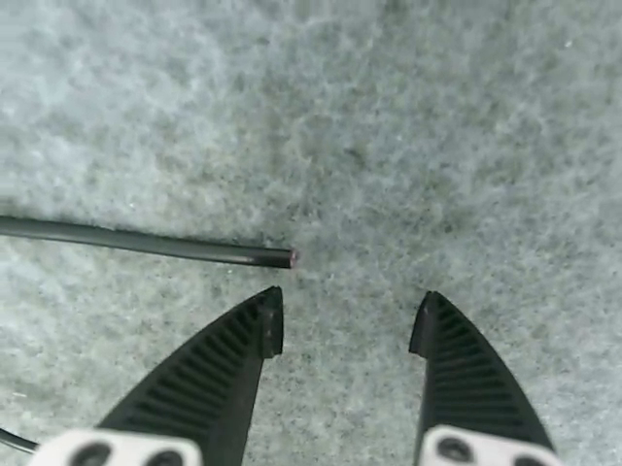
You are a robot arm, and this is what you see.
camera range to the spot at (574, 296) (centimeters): 13
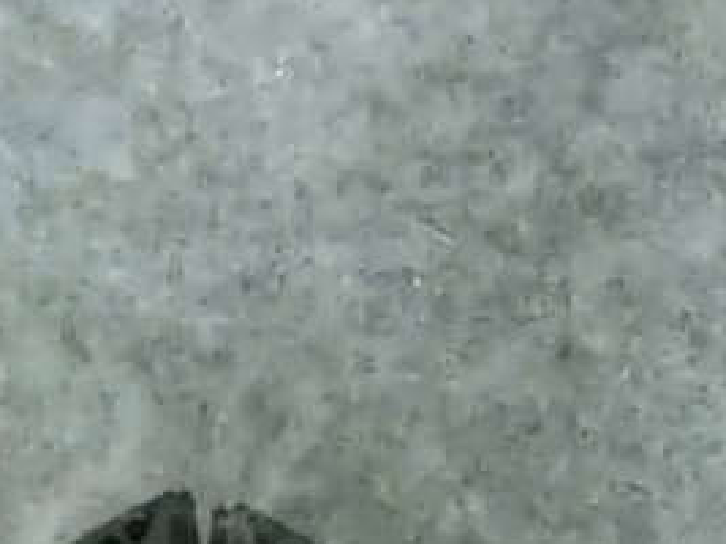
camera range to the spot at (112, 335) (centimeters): 14
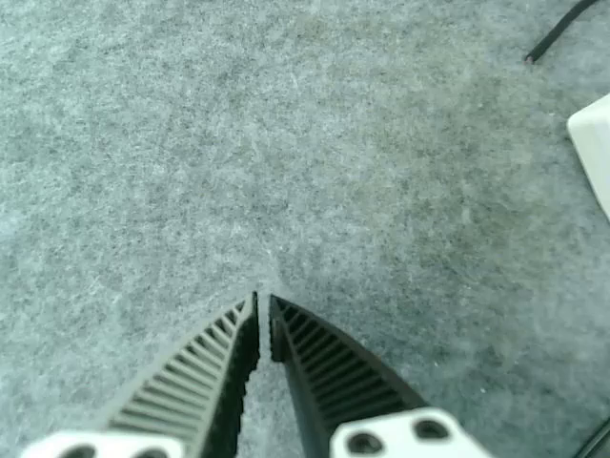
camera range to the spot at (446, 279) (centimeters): 15
